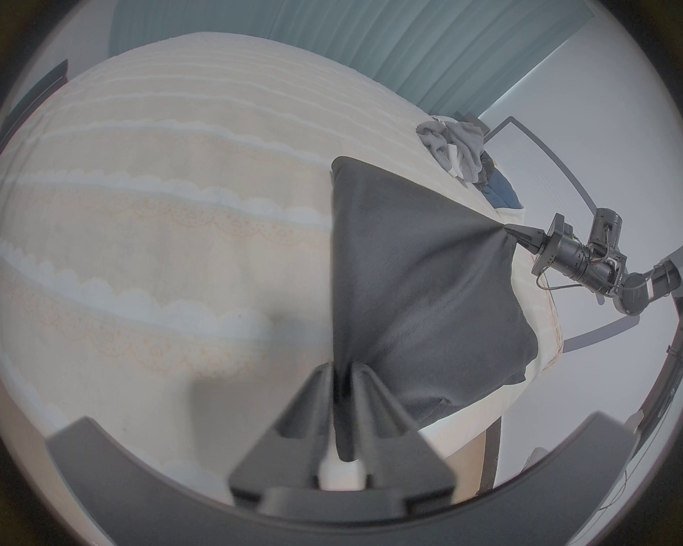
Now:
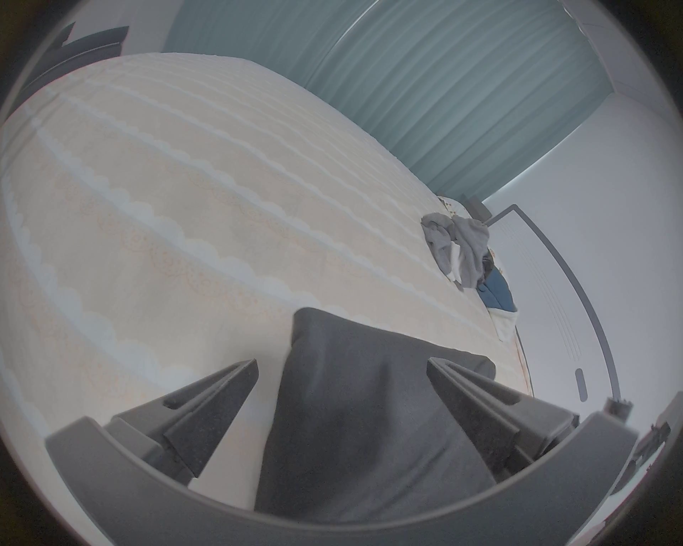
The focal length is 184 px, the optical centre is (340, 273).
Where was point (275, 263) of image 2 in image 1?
[306, 144]
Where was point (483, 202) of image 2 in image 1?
[479, 117]
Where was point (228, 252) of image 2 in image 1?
[269, 139]
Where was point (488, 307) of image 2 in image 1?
[495, 207]
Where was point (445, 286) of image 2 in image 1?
[449, 179]
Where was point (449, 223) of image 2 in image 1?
[443, 128]
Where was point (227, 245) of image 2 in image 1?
[267, 136]
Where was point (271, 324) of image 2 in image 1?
[315, 176]
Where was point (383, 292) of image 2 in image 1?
[393, 168]
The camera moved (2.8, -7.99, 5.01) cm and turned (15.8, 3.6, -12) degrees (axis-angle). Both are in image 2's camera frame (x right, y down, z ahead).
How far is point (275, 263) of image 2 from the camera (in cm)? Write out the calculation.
Same point in image 1: (306, 144)
Lens distortion: too large to triangulate
Estimated depth ~ 14.1 cm
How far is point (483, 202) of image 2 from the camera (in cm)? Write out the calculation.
Same point in image 1: (479, 117)
Lens distortion: too large to triangulate
Estimated depth ~ 131.4 cm
